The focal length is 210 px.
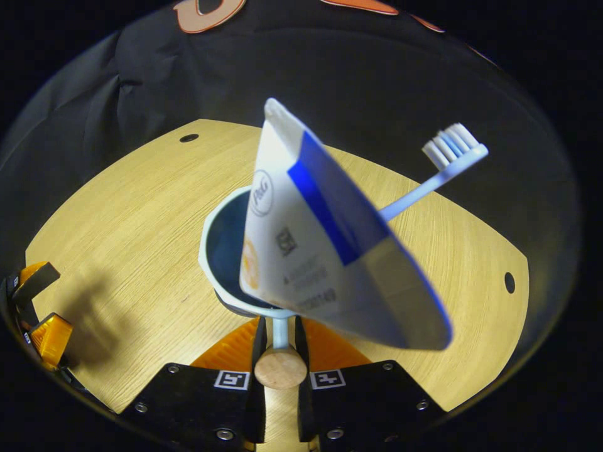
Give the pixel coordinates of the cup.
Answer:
(216,251)

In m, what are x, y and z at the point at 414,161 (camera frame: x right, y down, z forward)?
(0.229, -0.145, 0.338)

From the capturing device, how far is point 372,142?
36.2 cm

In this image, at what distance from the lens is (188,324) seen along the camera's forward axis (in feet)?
0.63

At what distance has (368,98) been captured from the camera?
0.27 metres

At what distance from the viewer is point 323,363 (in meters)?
0.07

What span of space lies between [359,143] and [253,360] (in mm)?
437

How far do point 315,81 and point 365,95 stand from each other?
99 mm

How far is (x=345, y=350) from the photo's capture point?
0.08 metres

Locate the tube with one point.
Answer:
(314, 251)

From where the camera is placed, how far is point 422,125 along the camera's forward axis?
25.8 cm

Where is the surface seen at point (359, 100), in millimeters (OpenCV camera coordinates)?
(113, -256, 285)

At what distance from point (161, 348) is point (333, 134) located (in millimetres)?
531

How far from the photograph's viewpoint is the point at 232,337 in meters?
0.09

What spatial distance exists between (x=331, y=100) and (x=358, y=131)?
90mm

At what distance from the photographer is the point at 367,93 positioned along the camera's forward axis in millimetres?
265
